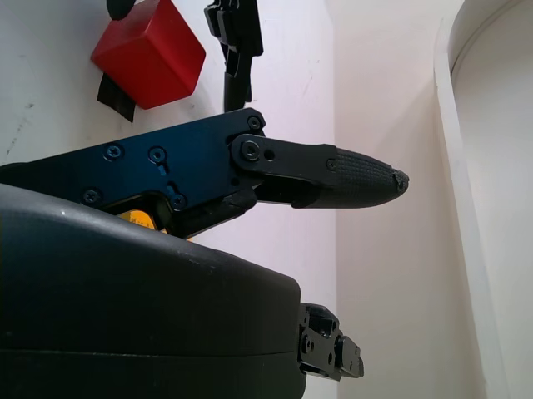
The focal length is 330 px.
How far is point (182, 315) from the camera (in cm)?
6.4
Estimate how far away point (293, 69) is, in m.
0.57
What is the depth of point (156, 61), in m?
0.20
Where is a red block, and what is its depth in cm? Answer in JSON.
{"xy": [148, 51], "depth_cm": 19.8}
